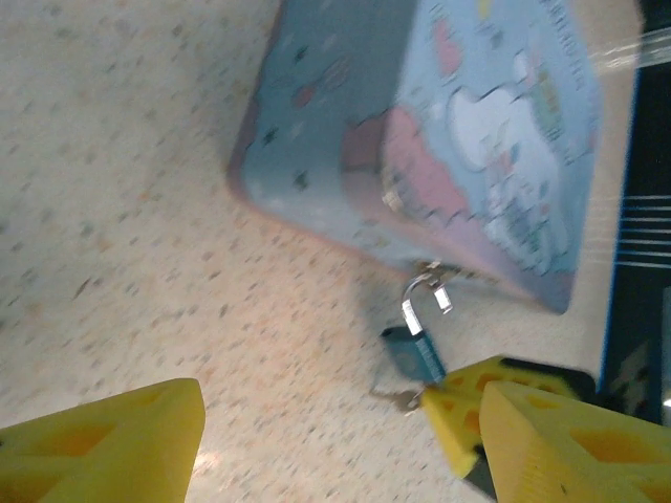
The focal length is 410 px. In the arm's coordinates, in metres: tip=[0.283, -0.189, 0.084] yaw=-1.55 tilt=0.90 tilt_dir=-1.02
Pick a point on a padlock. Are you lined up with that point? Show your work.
Padlock: pixel (413, 351)
Spot straight below the gripper: (188, 338)
Error right in the image ≈ 0.082 m
Error up in the image ≈ -0.015 m
Image right, in the arm's axes = (cos(yaw), sin(yaw)) = (cos(-1.55), sin(-1.55)) = (0.021, -1.000)
Image up, in the arm's axes = (-sin(yaw), cos(yaw)) = (1.000, 0.021)
Move = error right · image right + error up · image up = 0.082 · (0.021, -1.000) + (-0.015) · (1.000, 0.021) = (-0.013, -0.082) m
New position = tip + move = (0.283, -0.189) + (-0.013, -0.082) = (0.270, -0.271) m
Length of the move = √((-0.013)² + (-0.082)²) = 0.083 m
Lined up (within 0.02 m)? 0.083 ≥ 0.02, so no
